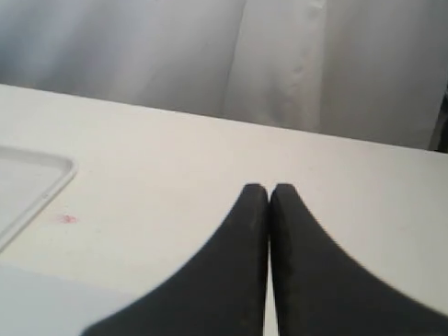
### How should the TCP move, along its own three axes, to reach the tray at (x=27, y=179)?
left: 24.6 cm; down: 15.7 cm; forward: 33.1 cm

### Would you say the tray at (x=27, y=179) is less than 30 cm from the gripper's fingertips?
no

